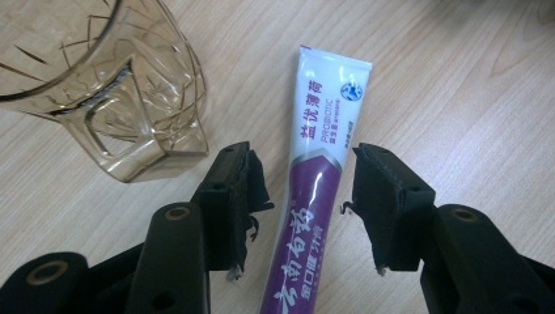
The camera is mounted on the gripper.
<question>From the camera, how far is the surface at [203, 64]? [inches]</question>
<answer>Maybe 7.4 in.</answer>
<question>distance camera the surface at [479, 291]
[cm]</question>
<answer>Maybe 4.9 cm.</answer>
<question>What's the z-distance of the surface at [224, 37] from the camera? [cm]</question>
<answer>The camera is 18.8 cm from the surface at [224, 37].</answer>
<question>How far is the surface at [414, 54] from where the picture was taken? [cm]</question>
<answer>Looks like 18.1 cm.</answer>
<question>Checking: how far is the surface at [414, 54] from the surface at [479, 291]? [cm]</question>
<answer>Around 16.7 cm, point to point.</answer>
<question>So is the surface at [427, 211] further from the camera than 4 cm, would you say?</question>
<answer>yes</answer>
